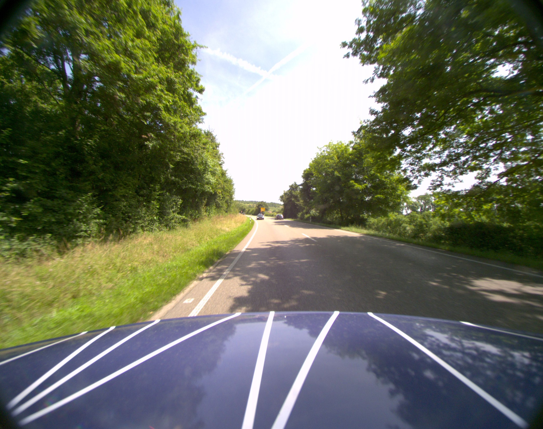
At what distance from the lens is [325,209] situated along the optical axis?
1336 inches

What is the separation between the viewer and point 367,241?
1068 cm

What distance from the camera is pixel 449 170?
30.7 ft

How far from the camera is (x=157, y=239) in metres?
9.83

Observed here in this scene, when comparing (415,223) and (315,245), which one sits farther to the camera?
(415,223)

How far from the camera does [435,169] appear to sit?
9.61 meters

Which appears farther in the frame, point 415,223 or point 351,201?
point 415,223

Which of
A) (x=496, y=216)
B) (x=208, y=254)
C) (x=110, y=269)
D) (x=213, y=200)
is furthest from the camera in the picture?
(x=213, y=200)

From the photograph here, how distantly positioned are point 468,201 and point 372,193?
27.7 ft

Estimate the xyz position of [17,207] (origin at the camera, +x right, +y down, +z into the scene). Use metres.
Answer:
(-7.26, -0.27, 5.43)

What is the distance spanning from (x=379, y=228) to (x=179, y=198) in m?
48.1

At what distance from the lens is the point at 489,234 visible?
8086 mm

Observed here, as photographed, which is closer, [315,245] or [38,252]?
[38,252]

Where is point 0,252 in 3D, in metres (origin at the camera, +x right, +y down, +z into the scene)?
(-6.54, 0.87, 4.58)

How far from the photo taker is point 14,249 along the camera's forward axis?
4815 mm

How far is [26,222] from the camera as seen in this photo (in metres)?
5.34

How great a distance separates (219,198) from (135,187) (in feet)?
51.8

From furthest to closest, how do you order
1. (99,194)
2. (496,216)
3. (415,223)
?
(415,223), (496,216), (99,194)

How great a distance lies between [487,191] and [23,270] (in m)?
17.1

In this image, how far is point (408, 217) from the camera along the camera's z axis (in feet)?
128

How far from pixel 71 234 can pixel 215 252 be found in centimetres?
450

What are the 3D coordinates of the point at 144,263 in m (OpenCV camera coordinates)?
(-4.22, 1.54, 6.28)

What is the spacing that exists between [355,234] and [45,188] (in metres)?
15.3
